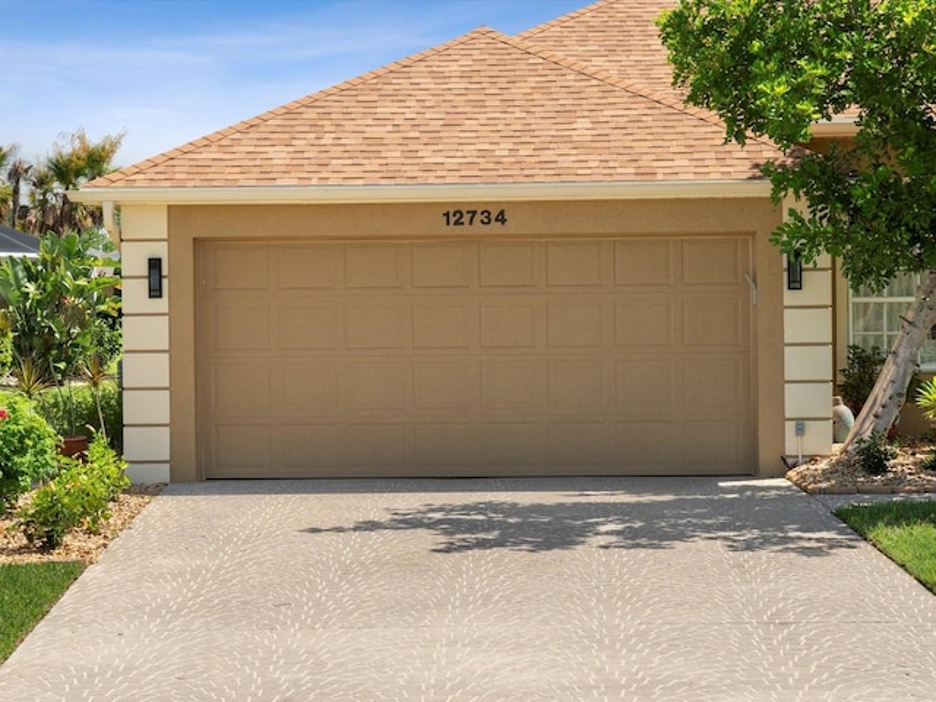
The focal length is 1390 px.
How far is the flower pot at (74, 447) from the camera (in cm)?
1429.7
